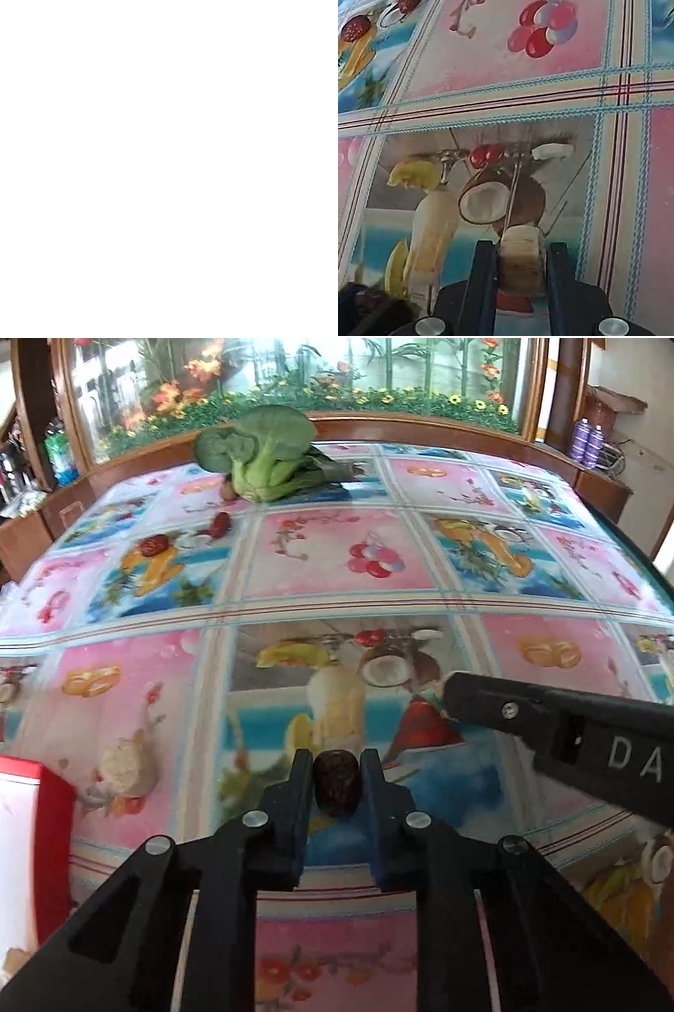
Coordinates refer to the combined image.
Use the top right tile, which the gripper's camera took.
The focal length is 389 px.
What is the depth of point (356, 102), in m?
0.249
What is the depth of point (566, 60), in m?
0.175
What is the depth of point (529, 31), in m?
0.197
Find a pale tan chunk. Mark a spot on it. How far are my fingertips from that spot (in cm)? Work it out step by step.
Where the fingertips would meet: pixel (524, 259), depth ≈ 12.9 cm
Pale tan chunk: pixel (523, 264), depth ≈ 11.4 cm
Forward = object depth - fingertip depth = 11.4 - 12.9 = -1.5 cm
Right of the fingertips ≈ -0.1 cm
Down from the fingertips ≈ -0.3 cm
Distance = sqrt(forward^2 + right^2 + down^2) = sqrt((-1.5)^2 + (-0.1)^2 + (-0.3)^2) = 1.5 cm
